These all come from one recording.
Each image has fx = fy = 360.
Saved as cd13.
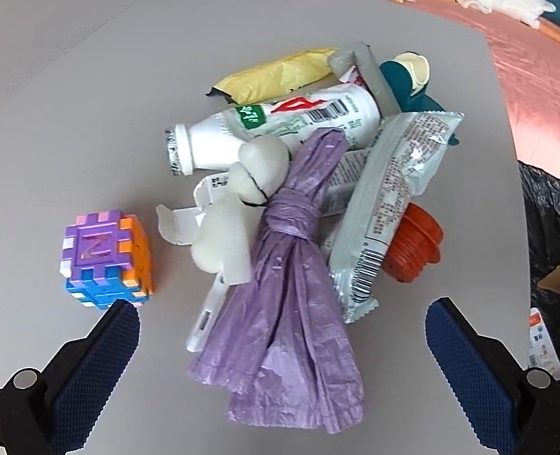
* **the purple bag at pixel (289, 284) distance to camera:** 16.2 centimetres
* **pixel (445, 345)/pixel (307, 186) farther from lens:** Pixel (307, 186)
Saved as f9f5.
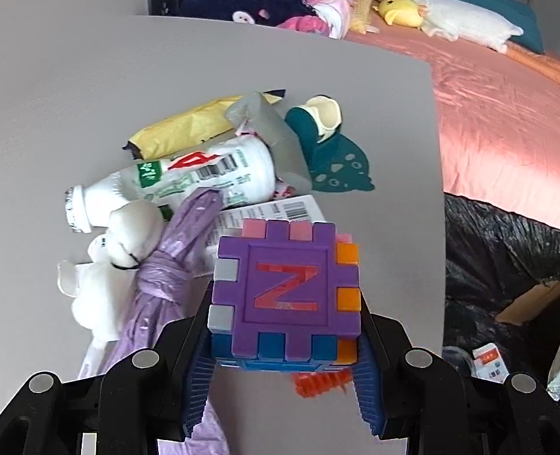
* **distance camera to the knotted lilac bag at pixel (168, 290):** 16.8 centimetres
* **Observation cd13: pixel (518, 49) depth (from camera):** 98.3 centimetres
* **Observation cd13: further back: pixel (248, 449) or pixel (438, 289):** Pixel (438, 289)
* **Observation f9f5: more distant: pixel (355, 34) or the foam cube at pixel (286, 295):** Pixel (355, 34)
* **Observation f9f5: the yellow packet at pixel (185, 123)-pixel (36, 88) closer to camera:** The yellow packet at pixel (185, 123)
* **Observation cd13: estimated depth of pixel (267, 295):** 16.0 centimetres
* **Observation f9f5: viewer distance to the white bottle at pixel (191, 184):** 21.4 centimetres
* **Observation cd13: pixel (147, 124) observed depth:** 26.2 centimetres
